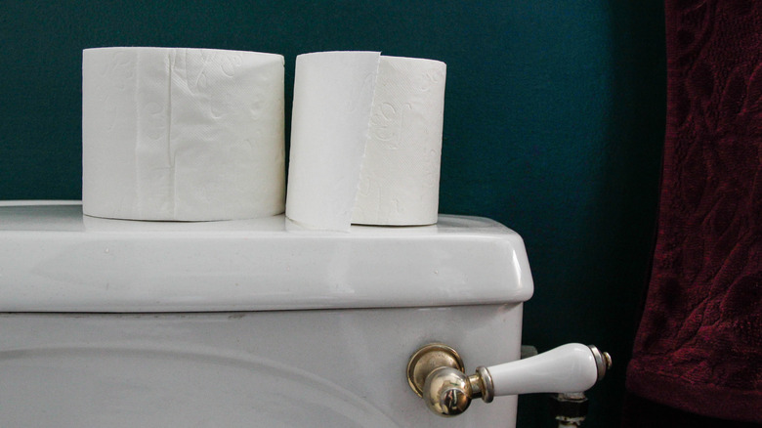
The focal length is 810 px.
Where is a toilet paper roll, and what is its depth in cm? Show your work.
Location: (182, 134)
Edge pixels: (82, 126), (283, 140)
Size in the image = sqrt((283 - 82)^2 + (140 - 126)^2) = 201 px
True size ≈ 12.2 cm
Depth = focal length * true size / size in the image = 810 * 12.2 / 201 = 49.2 cm
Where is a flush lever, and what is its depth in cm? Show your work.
Location: (501, 378)
Edge pixels: (409, 382), (611, 364)
Size in the image = sqrt((611 - 409)^2 + (382 - 364)^2) = 203 px
True size ≈ 10.8 cm
Depth = focal length * true size / size in the image = 810 * 10.8 / 203 = 43.1 cm
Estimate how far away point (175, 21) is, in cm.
61.5
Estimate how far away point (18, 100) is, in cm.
61.2
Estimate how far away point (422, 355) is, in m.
0.459
